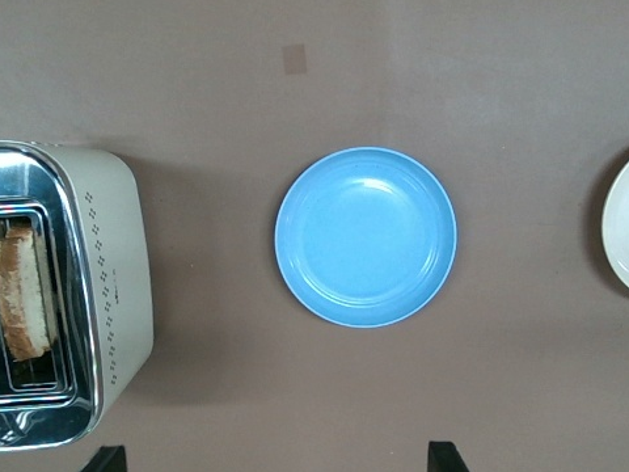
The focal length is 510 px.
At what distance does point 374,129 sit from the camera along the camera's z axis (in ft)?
1.833

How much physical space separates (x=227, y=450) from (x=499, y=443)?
0.337 meters

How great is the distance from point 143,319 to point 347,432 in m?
0.279

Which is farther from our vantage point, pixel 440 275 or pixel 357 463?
pixel 357 463

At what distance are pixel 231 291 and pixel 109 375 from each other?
179 mm

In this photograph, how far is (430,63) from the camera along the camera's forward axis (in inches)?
21.75

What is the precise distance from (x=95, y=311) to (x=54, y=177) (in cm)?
10.7

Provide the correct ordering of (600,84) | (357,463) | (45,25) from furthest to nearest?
(357,463) > (600,84) > (45,25)

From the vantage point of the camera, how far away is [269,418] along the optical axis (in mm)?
598

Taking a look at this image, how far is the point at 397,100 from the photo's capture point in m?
0.556

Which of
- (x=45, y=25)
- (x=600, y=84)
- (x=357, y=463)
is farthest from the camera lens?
(x=357, y=463)

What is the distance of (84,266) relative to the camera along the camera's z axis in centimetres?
39.1

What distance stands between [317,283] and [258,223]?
0.094 m

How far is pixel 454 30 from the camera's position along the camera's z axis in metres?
0.549

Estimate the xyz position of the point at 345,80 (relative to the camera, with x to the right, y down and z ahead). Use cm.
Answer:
(3.3, -16.5, 55.1)

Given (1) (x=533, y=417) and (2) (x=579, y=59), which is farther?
(1) (x=533, y=417)

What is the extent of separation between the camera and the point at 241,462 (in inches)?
23.80

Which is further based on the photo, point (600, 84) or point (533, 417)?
point (533, 417)

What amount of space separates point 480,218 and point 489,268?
59 millimetres

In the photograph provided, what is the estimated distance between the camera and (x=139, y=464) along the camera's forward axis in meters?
0.599

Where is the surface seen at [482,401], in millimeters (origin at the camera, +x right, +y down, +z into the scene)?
(205, 202, 607)

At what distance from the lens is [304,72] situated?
1.796ft

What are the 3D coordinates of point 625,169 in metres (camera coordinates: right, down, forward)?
(0.341, -0.072, 0.557)
